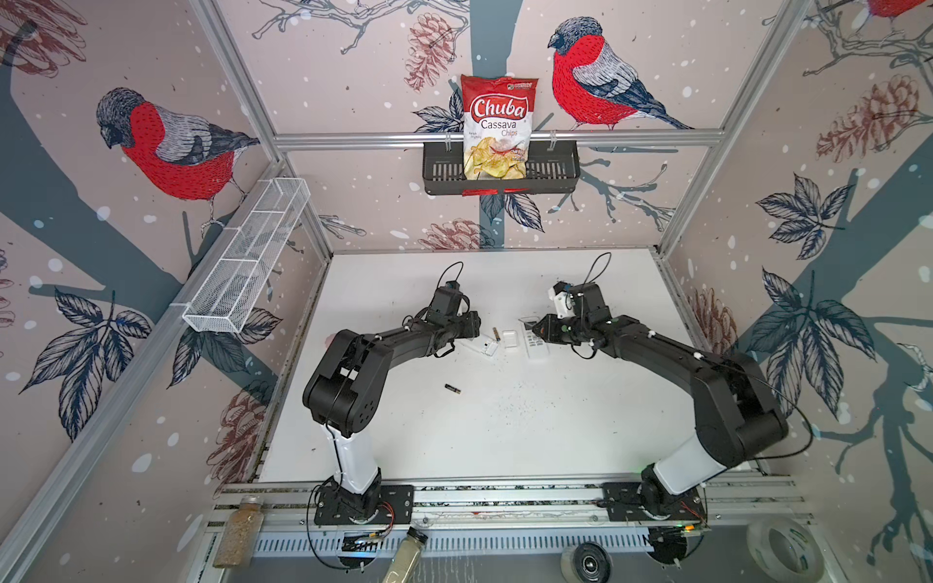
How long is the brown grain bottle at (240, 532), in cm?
11.7
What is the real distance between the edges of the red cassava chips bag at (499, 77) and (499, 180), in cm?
23.4
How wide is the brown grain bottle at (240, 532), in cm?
6.7
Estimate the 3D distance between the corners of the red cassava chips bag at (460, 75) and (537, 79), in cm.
18.4
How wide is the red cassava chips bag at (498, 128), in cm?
16.6
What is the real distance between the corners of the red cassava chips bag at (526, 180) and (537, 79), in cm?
23.5
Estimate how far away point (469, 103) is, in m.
0.836
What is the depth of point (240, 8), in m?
0.744
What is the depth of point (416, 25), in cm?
78.6
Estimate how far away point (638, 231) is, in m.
1.223
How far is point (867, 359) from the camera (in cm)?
61.2
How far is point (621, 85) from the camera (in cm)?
88.5
